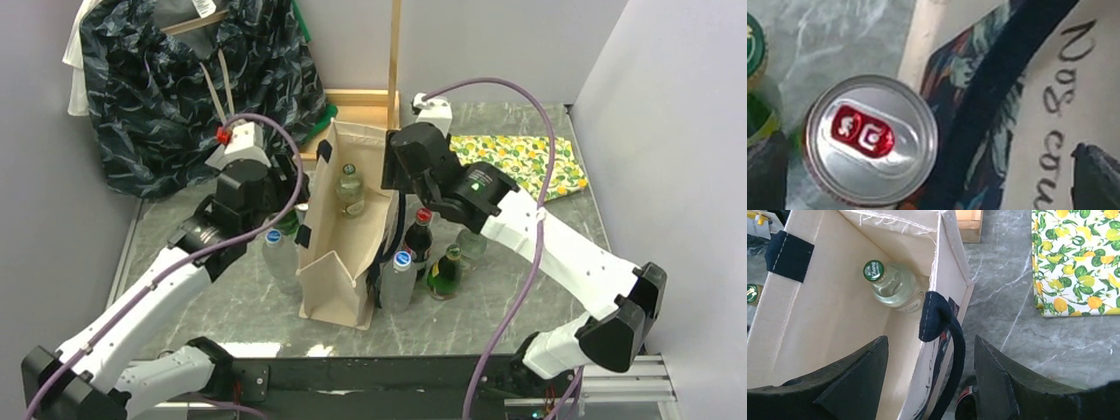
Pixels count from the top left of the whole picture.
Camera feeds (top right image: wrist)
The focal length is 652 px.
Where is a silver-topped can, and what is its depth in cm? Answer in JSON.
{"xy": [866, 143], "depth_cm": 24.7}
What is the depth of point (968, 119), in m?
0.24
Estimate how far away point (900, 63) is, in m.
0.40
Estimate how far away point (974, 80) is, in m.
0.23
